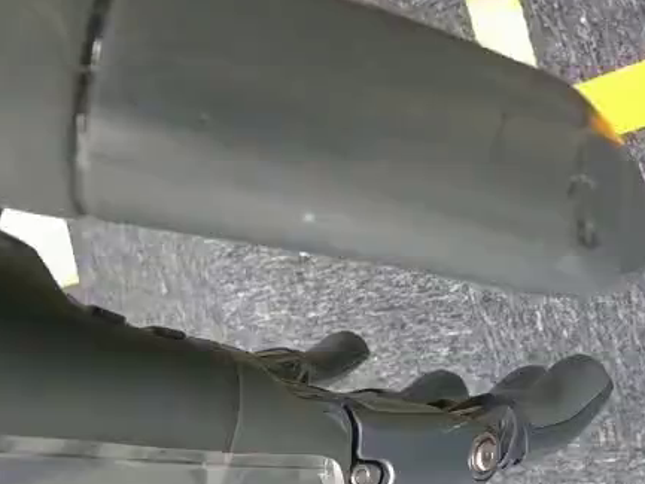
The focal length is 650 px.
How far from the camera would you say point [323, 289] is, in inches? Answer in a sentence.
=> The distance between the lens and point [323, 289] is 34.0in.
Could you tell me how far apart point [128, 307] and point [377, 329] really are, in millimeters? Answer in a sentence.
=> Taking depth into account, point [128, 307] and point [377, 329] are 579mm apart.
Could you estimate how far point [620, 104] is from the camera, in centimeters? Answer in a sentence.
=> Point [620, 104] has a depth from the camera of 54.3cm.
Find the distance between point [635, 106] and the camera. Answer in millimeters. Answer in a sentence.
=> Point [635, 106] is at a depth of 535mm.
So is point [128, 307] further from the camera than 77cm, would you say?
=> Yes
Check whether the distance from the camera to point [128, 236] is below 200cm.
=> Yes
